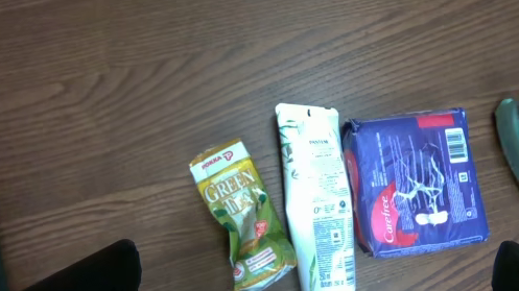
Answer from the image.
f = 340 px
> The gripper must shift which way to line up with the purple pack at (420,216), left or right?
right
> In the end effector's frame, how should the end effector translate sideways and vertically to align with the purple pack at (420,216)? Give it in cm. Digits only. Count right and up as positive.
[9.9, -12.5]
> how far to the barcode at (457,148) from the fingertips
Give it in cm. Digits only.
26.5
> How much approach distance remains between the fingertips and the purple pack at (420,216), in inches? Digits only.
6.9
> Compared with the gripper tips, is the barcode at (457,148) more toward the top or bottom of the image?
top
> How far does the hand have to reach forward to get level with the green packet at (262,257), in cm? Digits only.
13.8
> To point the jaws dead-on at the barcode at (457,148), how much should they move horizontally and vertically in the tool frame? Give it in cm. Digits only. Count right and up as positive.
[13.9, -7.6]
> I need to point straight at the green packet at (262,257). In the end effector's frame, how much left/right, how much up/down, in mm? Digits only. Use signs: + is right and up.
[-40, -139]
